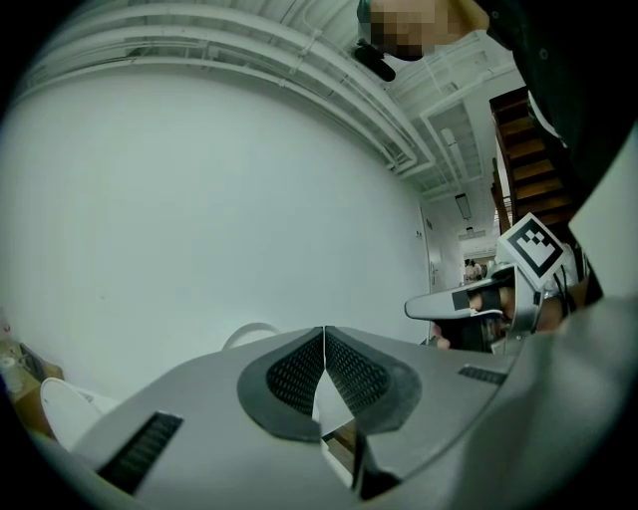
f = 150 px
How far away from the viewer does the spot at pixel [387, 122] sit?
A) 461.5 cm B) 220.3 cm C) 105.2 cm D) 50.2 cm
C
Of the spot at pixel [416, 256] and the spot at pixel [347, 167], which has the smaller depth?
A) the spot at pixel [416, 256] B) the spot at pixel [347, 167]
B
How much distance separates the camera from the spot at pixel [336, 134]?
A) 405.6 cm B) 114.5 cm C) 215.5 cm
B
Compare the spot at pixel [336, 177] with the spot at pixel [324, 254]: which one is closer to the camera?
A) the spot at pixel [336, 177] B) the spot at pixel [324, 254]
B
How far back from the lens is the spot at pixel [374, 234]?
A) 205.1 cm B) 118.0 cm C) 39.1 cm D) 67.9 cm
B
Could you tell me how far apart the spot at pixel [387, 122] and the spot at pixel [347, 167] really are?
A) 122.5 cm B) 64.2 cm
B
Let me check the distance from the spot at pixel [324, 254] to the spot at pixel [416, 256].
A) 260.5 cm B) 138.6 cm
B
